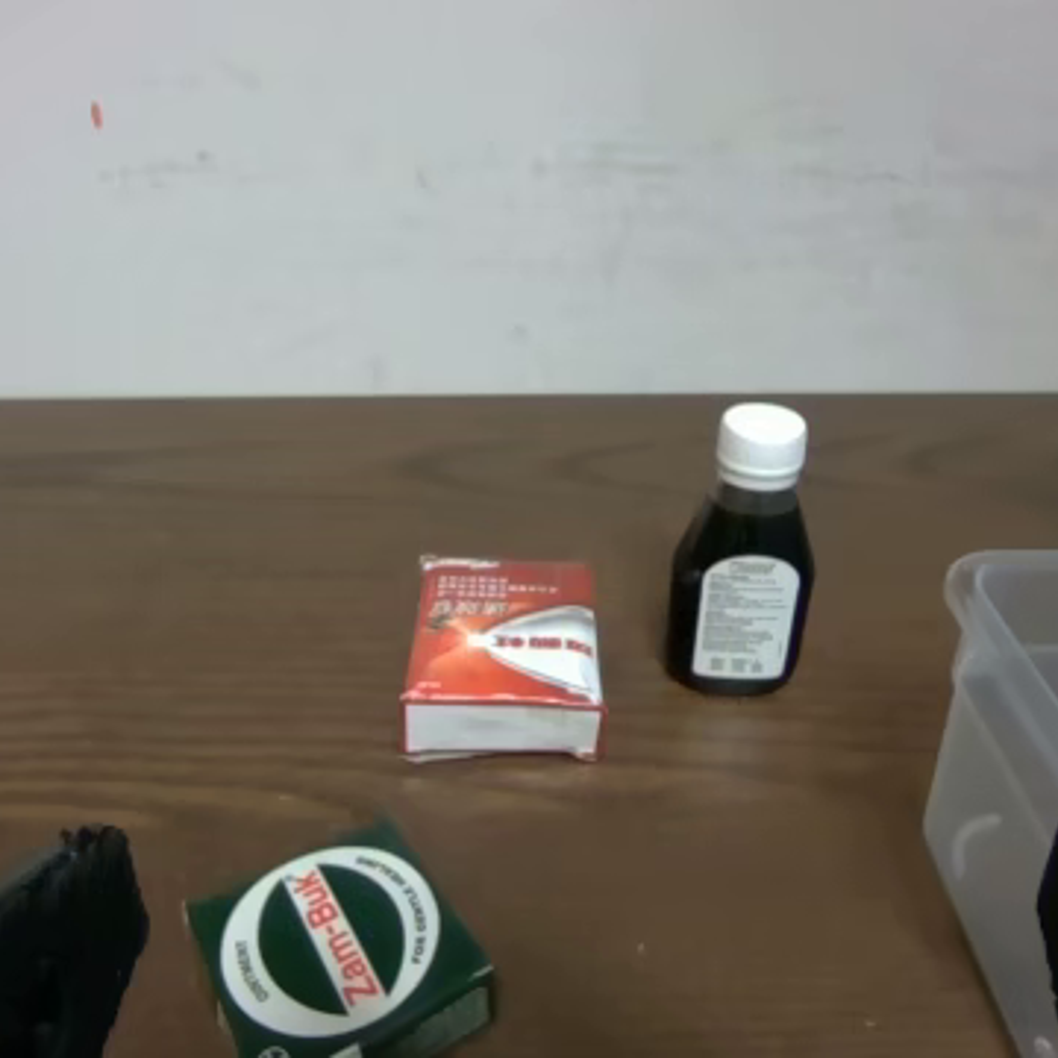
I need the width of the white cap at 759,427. 2.9 cm
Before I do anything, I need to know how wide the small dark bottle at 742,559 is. 4.8 cm
